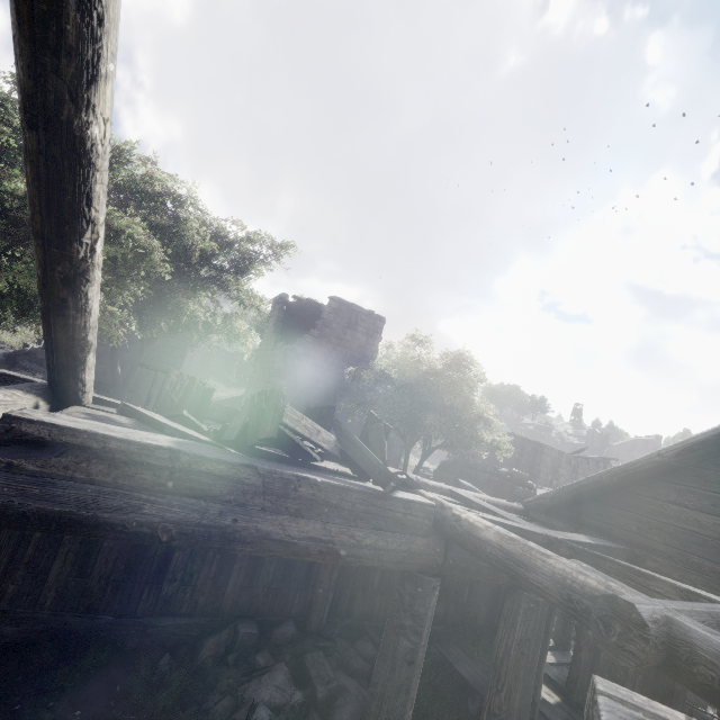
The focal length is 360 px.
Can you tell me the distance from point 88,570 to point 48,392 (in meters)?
2.74

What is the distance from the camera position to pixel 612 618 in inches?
106

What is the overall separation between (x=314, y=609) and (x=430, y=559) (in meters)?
3.28

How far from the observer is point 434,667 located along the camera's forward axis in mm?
6500

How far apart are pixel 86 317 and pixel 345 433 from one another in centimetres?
300

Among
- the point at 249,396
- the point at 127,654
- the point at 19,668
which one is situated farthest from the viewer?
the point at 249,396

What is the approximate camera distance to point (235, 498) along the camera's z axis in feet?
11.2

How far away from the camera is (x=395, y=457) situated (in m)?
25.6

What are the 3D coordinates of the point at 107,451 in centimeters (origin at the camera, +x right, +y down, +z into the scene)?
(-209, 76, 297)

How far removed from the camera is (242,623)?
580 centimetres

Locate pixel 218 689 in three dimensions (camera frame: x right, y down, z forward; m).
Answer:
(-1.97, 4.59, 5.02)

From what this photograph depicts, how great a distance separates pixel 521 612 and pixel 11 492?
609cm

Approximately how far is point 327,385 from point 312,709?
56.9ft

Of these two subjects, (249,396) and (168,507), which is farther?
(249,396)

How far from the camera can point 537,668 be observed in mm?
5254

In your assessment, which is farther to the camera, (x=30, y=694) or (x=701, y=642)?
(x=30, y=694)

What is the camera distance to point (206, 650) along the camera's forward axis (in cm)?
539

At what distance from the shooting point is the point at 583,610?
9.64 ft

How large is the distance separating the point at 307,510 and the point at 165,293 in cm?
920

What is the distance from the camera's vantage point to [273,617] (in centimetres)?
618

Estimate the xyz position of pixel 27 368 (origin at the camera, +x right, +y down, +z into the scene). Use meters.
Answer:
(-13.41, 0.34, 14.52)

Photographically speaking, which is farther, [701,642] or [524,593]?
[524,593]

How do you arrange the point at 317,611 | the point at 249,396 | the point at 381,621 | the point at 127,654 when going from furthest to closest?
the point at 249,396
the point at 381,621
the point at 317,611
the point at 127,654
